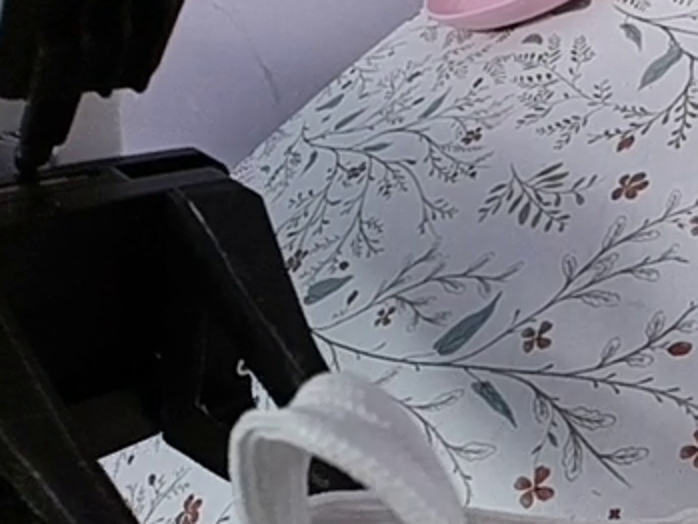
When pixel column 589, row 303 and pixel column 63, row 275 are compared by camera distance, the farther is pixel column 589, row 303.
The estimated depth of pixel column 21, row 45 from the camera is 4.1 inches.
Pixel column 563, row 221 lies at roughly 11.0 inches from the camera.
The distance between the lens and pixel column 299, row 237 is 16.8 inches.
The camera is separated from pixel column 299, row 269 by 15.7 inches.
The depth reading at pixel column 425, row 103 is 17.7 inches.
